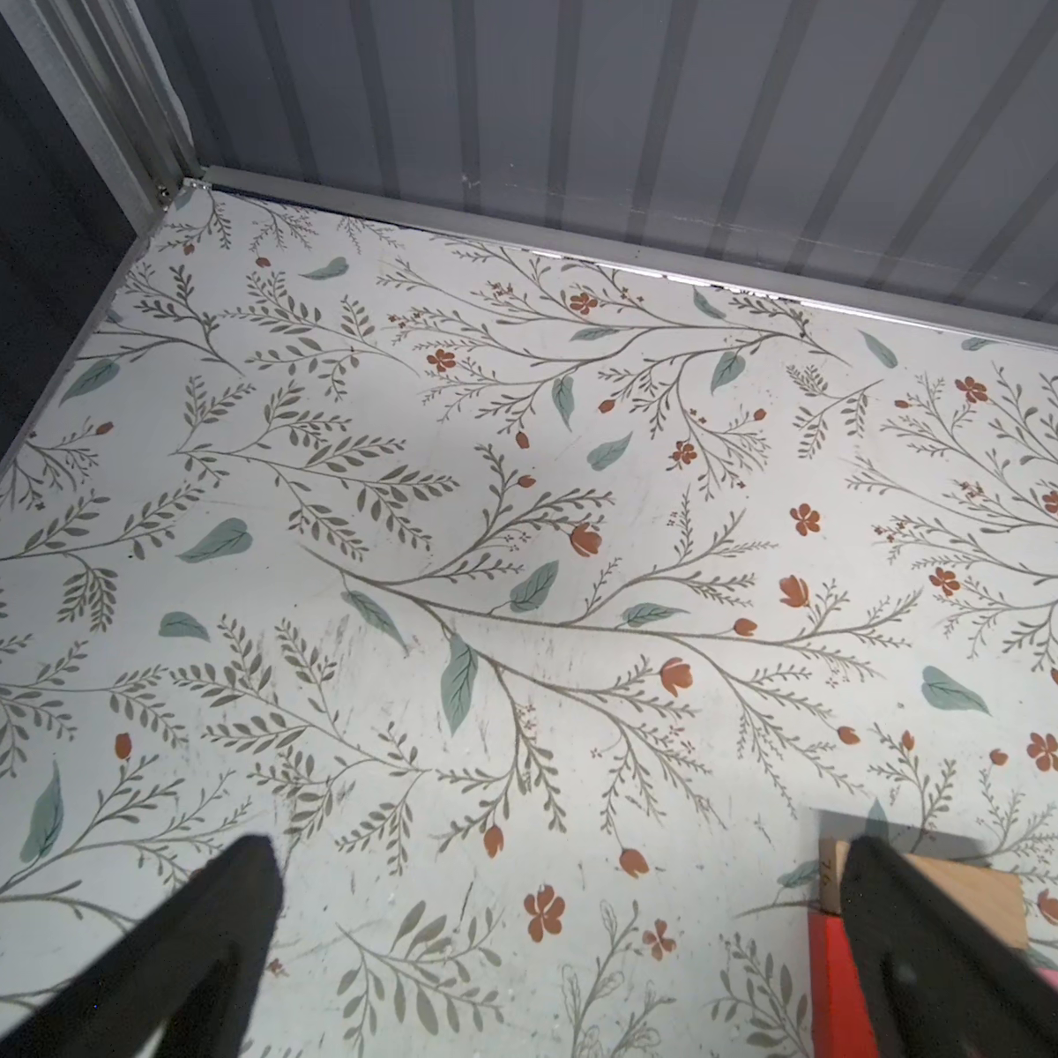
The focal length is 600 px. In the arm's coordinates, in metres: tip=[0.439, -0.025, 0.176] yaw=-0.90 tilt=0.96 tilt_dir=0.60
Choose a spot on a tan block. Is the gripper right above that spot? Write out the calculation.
Tan block: pixel (983, 890)
Where the gripper would land: (516, 862)
Error right in the image ≈ 0.182 m
Error up in the image ≈ -0.010 m
Image right, in the arm's axes = (cos(yaw), sin(yaw)) = (cos(-0.90), sin(-0.90)) = (0.622, -0.783)
Image up, in the arm's axes = (-sin(yaw), cos(yaw)) = (0.783, 0.622)
Move = error right · image right + error up · image up = 0.182 · (0.622, -0.783) + (-0.010) · (0.783, 0.622) = (0.105, -0.149) m
Goal = tip + move = (0.439, -0.025) + (0.105, -0.149) = (0.544, -0.174) m
Distance to move = √(0.105² + (-0.149)²) = 0.182 m
Lined up (within 0.02 m)? 0.182 ≥ 0.02, so no
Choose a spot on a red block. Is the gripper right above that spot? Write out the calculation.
Red block: pixel (830, 967)
Where the gripper would land: (516, 862)
Error right in the image ≈ 0.116 m
Error up in the image ≈ -0.033 m
Image right, in the arm's axes = (cos(yaw), sin(yaw)) = (cos(-0.90), sin(-0.90)) = (0.622, -0.783)
Image up, in the arm's axes = (-sin(yaw), cos(yaw)) = (0.783, 0.622)
Move = error right · image right + error up · image up = 0.116 · (0.622, -0.783) + (-0.033) · (0.783, 0.622) = (0.046, -0.111) m
Goal = tip + move = (0.439, -0.025) + (0.046, -0.111) = (0.485, -0.136) m
Distance to move = √(0.046² + (-0.111)²) = 0.120 m
Lined up (within 0.02 m)? 0.120 ≥ 0.02, so no
